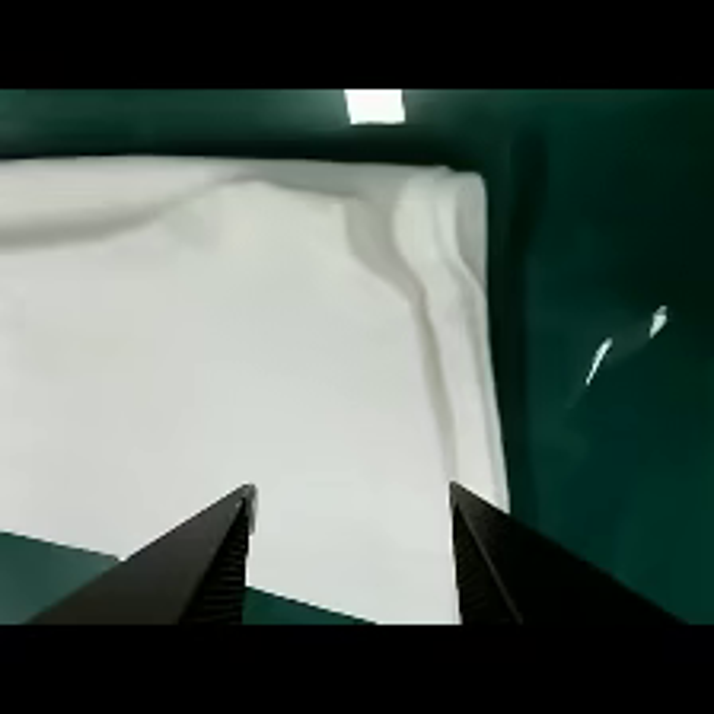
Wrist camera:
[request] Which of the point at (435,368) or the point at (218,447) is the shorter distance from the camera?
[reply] The point at (435,368)
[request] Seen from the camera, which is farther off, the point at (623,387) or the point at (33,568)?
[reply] The point at (33,568)
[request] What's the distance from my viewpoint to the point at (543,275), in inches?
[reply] About 7.0 inches
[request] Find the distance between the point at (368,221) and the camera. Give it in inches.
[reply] About 7.4 inches
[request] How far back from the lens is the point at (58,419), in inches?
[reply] About 11.3 inches
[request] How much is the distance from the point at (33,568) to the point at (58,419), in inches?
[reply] About 4.6 inches
